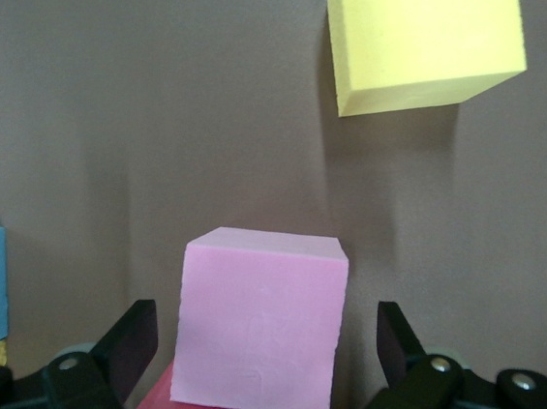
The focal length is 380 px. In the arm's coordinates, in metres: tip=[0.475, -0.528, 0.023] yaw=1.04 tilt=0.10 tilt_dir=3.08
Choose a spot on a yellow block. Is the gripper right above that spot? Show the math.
Yellow block: pixel (426, 21)
Where the gripper would land: (267, 322)
Gap right in the image ~ 0.063 m
Gap up in the image ~ 0.117 m
Image right, in the arm's axes = (cos(yaw), sin(yaw)) = (cos(1.04), sin(1.04)) = (0.506, 0.862)
Image up, in the arm's axes = (-sin(yaw), cos(yaw)) = (-0.862, 0.506)
Move = gap right * image right + gap up * image up = 0.063 * (0.506, 0.862) + 0.117 * (-0.862, 0.506) = (-0.069, 0.114) m
New position = tip + move = (0.475, -0.528) + (-0.069, 0.114) = (0.406, -0.414) m
Distance to move = sqrt((-0.069)**2 + 0.114**2) = 0.133 m
Lined up (within 0.02 m)? 0.133 >= 0.02, so no
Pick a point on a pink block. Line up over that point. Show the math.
Pink block: pixel (262, 297)
Where the gripper would land: (267, 322)
Gap right in the image ~ 0.002 m
Gap up in the image ~ 0.020 m
Image right, in the arm's axes = (cos(yaw), sin(yaw)) = (cos(1.04), sin(1.04)) = (0.506, 0.862)
Image up, in the arm's axes = (-sin(yaw), cos(yaw)) = (-0.862, 0.506)
Move = gap right * image right + gap up * image up = 0.002 * (0.506, 0.862) + 0.020 * (-0.862, 0.506) = (-0.016, 0.012) m
New position = tip + move = (0.475, -0.528) + (-0.016, 0.012) = (0.459, -0.516) m
Distance to move = sqrt((-0.016)**2 + 0.012**2) = 0.02000 m
Lined up before moving (within 0.02 m)? 0.02000 >= 0.02, so no
